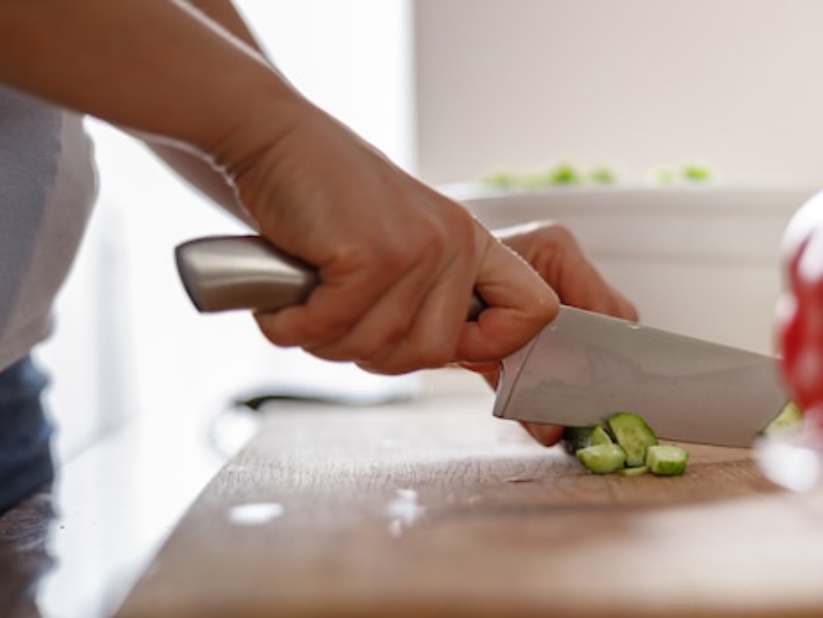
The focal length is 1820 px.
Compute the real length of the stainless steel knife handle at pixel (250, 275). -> Approximately 113 mm.
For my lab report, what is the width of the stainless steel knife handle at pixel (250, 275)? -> Approximately 26 mm.
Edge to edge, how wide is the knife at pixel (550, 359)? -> Approximately 51 mm.
